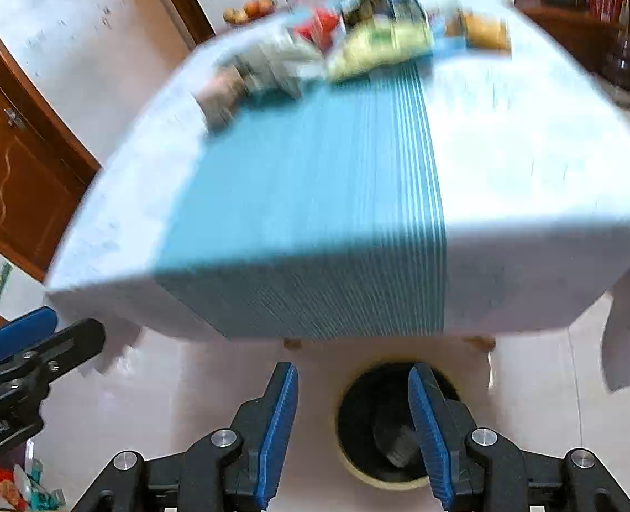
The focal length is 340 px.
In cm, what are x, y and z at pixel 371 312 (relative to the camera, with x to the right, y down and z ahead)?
(4.2, 4.2, 25.0)

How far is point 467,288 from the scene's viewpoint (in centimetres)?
21.2

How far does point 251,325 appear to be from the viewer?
29.8 centimetres

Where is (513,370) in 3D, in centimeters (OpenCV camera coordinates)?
(48.3, 27.5, 70.2)

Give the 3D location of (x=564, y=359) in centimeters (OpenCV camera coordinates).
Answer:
(62.5, 25.1, 66.4)

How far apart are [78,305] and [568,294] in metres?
0.478

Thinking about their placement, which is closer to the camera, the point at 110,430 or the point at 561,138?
the point at 561,138

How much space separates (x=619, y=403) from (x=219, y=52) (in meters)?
1.181

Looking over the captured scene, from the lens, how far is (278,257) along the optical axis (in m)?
0.215

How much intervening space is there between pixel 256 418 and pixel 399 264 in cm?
14.1

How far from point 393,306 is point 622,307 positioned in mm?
222

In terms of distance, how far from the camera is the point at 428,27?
0.931 feet

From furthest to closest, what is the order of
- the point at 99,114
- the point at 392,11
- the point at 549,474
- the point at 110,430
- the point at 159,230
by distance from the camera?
1. the point at 99,114
2. the point at 110,430
3. the point at 392,11
4. the point at 159,230
5. the point at 549,474

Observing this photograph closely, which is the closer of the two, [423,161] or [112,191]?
[423,161]

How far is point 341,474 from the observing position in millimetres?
717

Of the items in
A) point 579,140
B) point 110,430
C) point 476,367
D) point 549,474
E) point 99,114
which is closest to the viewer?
point 549,474

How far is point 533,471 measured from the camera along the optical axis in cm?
5.8

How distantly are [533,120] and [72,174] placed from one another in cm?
270.5

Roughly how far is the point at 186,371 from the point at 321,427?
513 mm

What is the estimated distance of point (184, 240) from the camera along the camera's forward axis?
0.253 metres

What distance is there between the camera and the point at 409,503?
0.627 m

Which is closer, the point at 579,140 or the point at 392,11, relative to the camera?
the point at 579,140

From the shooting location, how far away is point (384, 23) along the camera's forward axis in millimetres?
322
